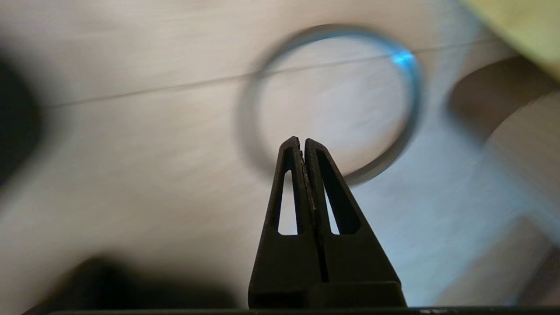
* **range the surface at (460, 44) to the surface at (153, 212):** 519 mm
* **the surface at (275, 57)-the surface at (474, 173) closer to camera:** The surface at (275, 57)
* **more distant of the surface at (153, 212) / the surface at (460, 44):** The surface at (153, 212)
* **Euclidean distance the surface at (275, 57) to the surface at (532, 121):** 283 mm
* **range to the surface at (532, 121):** 281 mm
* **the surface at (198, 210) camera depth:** 486 mm
